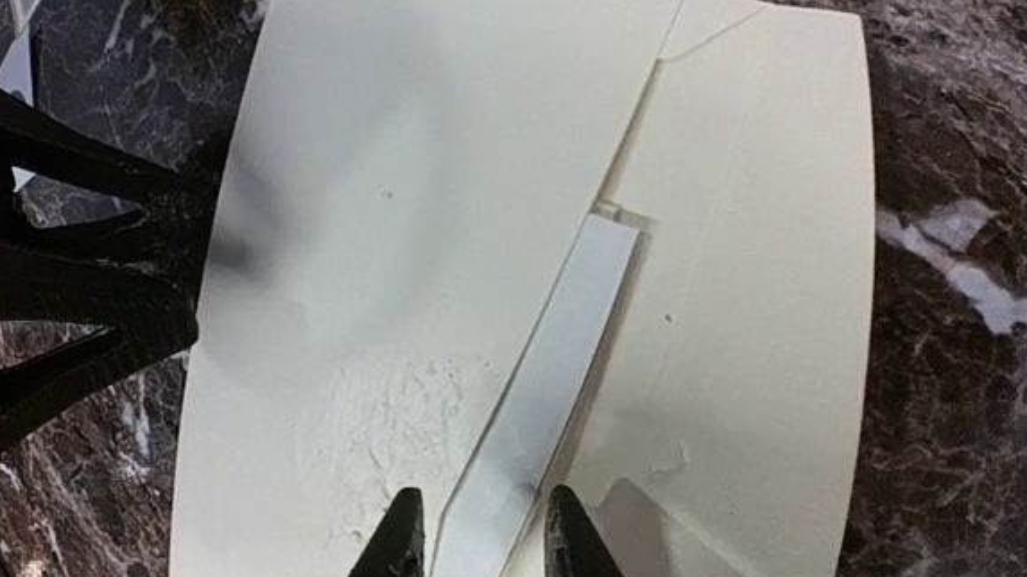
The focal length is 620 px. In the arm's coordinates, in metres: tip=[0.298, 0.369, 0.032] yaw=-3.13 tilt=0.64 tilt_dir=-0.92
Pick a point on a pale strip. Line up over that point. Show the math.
Pale strip: pixel (542, 380)
Spot straight below the gripper: (517, 480)
Gap right in the image ≈ 0.004 m
Gap up in the image ≈ 0.021 m
Image right, in the arm's axes = (cos(yaw), sin(yaw)) = (cos(-3.13), sin(-3.13)) = (-1.000, -0.012)
Image up, in the arm's axes = (-sin(yaw), cos(yaw)) = (0.012, -1.000)
Move = gap right * image right + gap up * image up = 0.004 * (-1.000, -0.012) + 0.021 * (0.012, -1.000) = (-0.004, -0.021) m
Target = tip + move = (0.298, 0.369) + (-0.004, -0.021) = (0.294, 0.348) m
Length of the move = sqrt((-0.004)^2 + (-0.021)^2) = 0.021 m
Lined up before the move (within 0.02 m)? 0.021 >= 0.02, so no
